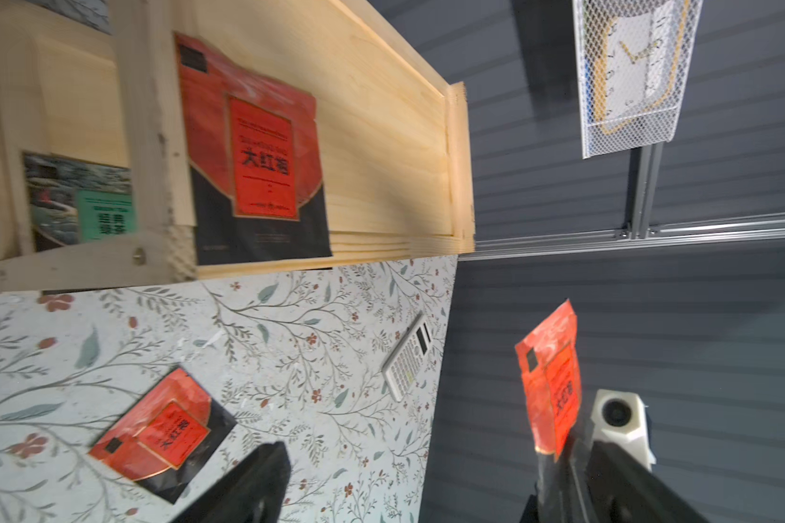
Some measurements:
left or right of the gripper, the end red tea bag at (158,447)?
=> Compared with the jaws, the end red tea bag at (158,447) is off to the left.
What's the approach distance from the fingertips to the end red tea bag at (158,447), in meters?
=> The forward distance from the fingertips along the gripper's axis to the end red tea bag at (158,447) is 0.128 m.
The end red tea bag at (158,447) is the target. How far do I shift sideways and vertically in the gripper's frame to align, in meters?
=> To center the end red tea bag at (158,447) on the tool axis, the gripper moves 0.247 m left and 0.167 m down.
